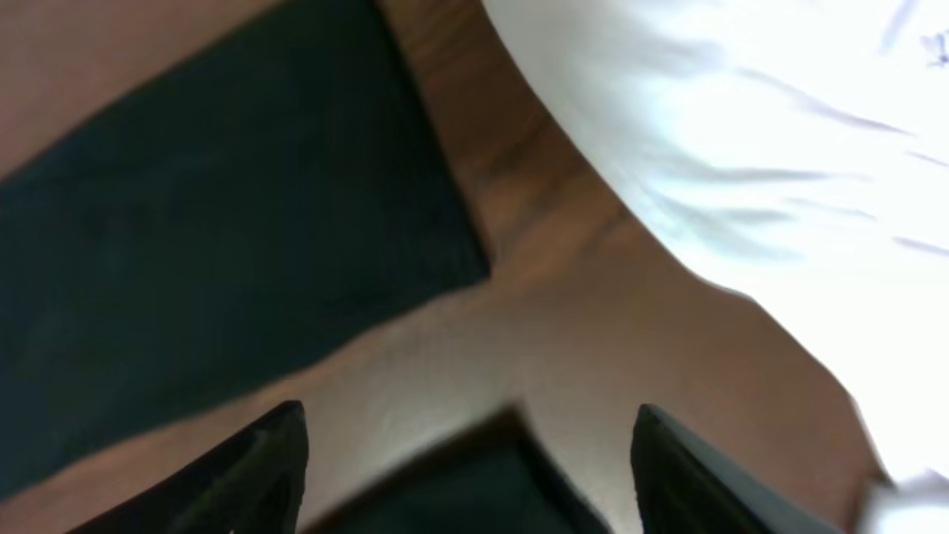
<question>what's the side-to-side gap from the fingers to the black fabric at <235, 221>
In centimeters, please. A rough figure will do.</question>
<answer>9 centimeters left, roughly.</answer>
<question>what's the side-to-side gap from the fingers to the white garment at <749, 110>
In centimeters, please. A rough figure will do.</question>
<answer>9 centimeters right, roughly.</answer>
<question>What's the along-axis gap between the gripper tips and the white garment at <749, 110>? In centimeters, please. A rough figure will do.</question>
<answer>10 centimeters from the fingertips.</answer>
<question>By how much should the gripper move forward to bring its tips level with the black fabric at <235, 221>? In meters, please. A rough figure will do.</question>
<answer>Looks like 0.11 meters.</answer>
